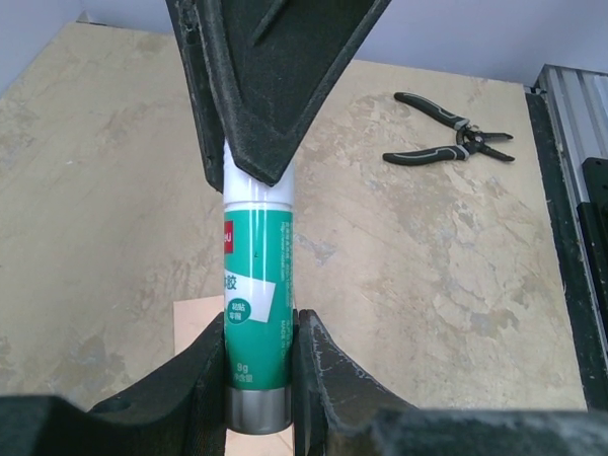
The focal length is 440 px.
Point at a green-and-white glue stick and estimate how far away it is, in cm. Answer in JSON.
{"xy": [258, 205], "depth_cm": 11.5}
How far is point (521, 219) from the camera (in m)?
0.490
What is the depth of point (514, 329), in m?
0.414
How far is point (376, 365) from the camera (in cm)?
38.8
